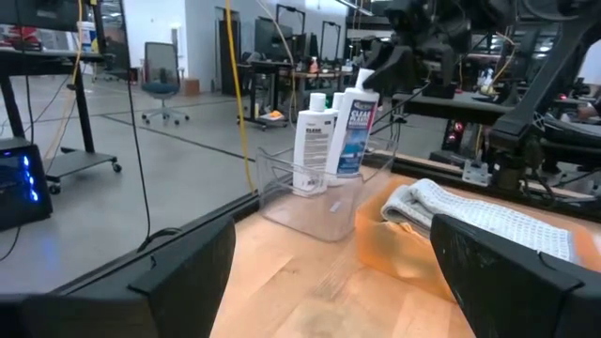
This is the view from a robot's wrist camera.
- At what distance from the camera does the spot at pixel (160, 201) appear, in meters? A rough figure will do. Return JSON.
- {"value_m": 2.3}
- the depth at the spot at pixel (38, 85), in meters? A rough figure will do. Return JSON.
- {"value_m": 3.7}
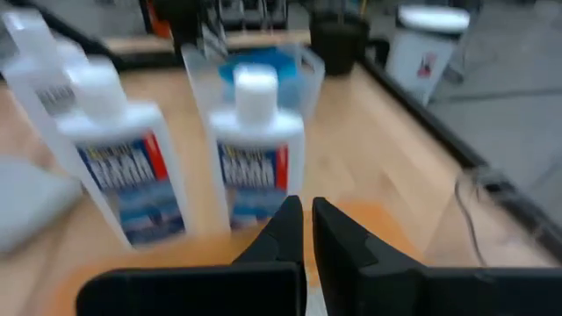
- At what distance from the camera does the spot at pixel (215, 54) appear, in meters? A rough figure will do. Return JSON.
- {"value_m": 0.6}
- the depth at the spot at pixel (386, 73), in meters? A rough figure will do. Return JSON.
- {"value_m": 0.6}
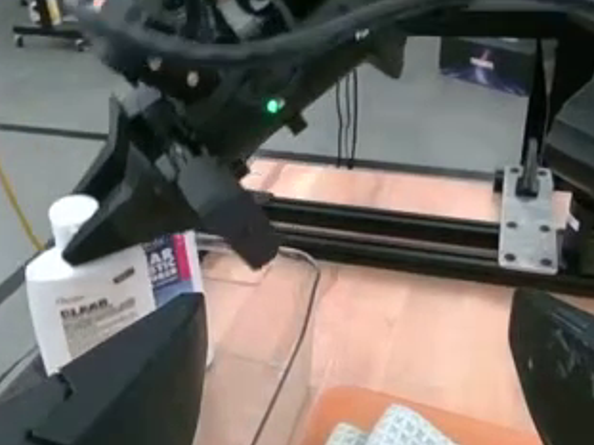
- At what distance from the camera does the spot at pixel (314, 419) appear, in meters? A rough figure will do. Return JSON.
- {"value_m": 0.4}
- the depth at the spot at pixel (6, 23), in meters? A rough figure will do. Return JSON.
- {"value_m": 4.6}
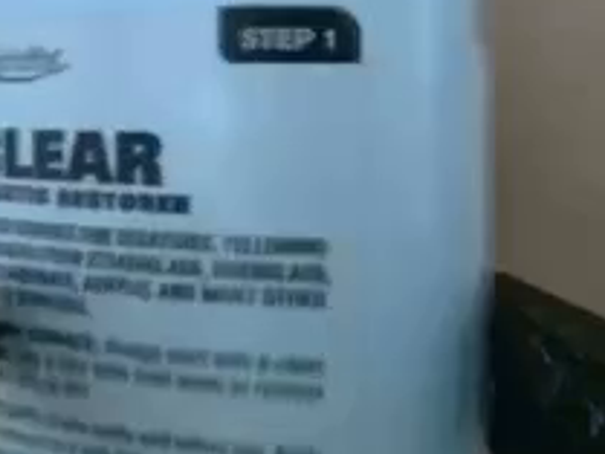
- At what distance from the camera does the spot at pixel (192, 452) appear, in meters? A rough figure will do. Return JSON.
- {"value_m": 0.1}
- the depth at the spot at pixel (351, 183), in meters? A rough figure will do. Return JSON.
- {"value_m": 0.1}
